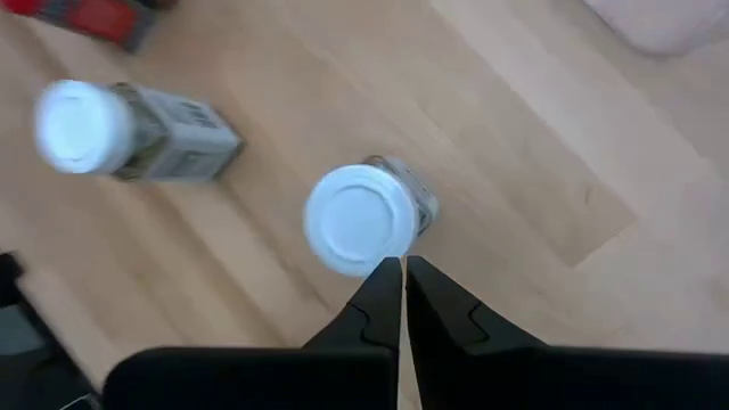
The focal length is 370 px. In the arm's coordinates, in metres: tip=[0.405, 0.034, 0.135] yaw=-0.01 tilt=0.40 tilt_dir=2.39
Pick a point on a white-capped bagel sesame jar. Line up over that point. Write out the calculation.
White-capped bagel sesame jar: at (363, 219)
Spot straight below the gripper: (447, 217)
Error right in the image ≈ -0.023 m
Error up in the image ≈ 0.010 m
Image right, in the arm's axes = (cos(yaw), sin(yaw)) = (cos(-0.01), sin(-0.01)) = (1.000, -0.010)
Image up, in the arm's axes = (-sin(yaw), cos(yaw)) = (0.010, 1.000)
Move = error right × image right + error up × image up = -0.023 × (1.000, -0.010) + 0.010 × (0.010, 1.000) = (-0.023, 0.010) m
Target = tip + move = (0.405, 0.034) + (-0.023, 0.010) = (0.382, 0.044) m
Distance to move = √((-0.023)² + 0.010²) = 0.025 m
Lined up before the move (within 0.02 m)? 0.025 ≥ 0.02, so no
